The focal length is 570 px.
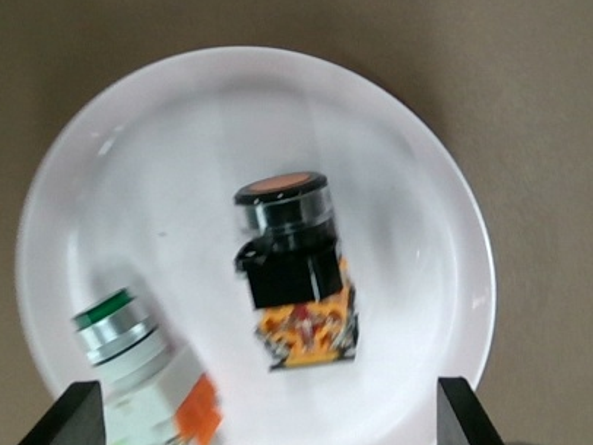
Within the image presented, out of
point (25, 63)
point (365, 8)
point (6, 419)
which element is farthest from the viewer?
point (6, 419)

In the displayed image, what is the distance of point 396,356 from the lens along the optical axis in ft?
0.743

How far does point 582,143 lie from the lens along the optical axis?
8.01 inches

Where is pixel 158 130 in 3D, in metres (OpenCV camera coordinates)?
(-0.054, -0.036, 0.220)

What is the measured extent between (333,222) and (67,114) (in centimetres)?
11.9

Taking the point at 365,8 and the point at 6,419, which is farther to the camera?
the point at 6,419

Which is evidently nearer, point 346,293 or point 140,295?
point 346,293

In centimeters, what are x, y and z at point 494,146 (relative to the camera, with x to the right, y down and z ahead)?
(7.4, -2.9, 20.9)

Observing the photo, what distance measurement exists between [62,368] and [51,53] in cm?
12.9

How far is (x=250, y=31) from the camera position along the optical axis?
0.699 feet

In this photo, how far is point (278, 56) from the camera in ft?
0.655

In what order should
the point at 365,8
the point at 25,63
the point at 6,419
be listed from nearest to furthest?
the point at 365,8, the point at 25,63, the point at 6,419

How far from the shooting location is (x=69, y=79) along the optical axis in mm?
228

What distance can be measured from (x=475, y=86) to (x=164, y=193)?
0.418ft

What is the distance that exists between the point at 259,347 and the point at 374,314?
5.0 centimetres

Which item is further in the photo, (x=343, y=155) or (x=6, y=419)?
(x=6, y=419)

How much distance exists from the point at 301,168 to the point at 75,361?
0.123m

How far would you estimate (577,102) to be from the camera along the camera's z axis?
20.0 centimetres

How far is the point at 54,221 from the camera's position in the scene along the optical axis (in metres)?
0.230

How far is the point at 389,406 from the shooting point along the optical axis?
23.1 cm

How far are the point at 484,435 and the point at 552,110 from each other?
5.15 inches

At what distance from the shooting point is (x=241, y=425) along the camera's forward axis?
24.4 centimetres

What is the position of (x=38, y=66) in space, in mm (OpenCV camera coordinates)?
(-106, -64, 229)
